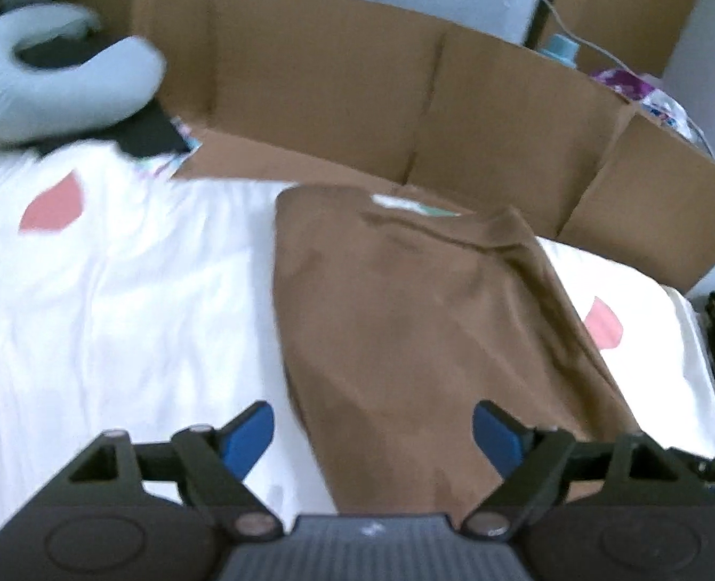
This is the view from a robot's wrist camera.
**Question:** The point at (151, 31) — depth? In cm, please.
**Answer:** 40.2

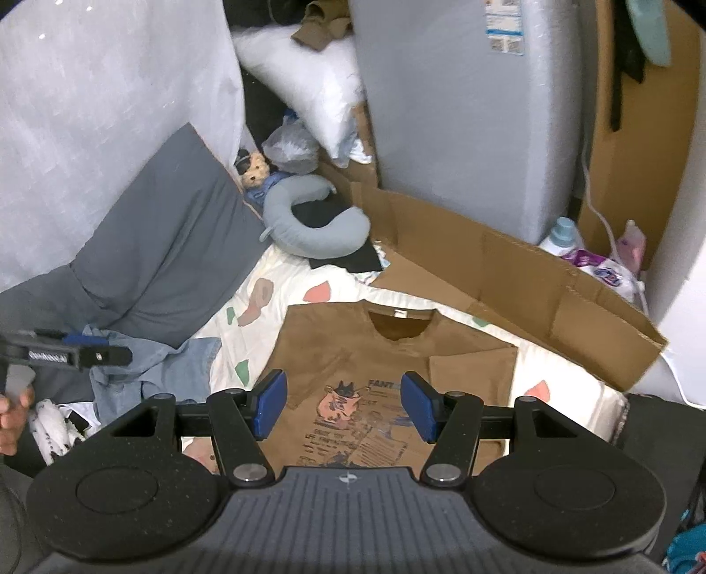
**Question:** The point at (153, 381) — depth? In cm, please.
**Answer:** 68.7

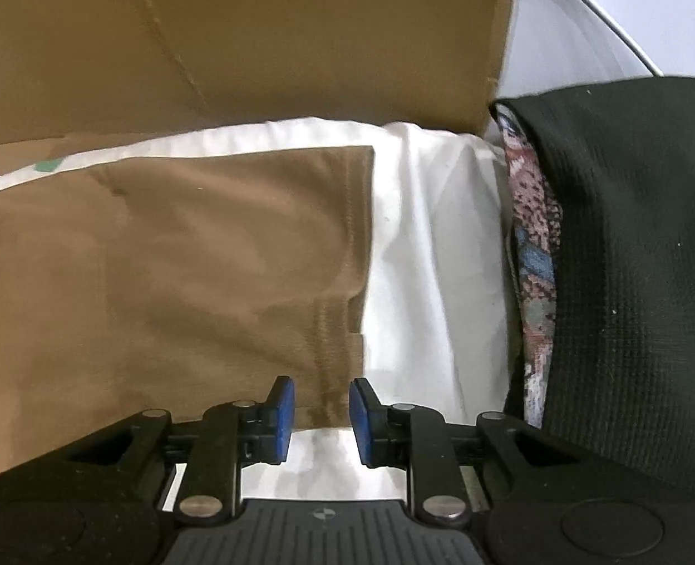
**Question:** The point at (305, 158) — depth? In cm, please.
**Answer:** 25.8

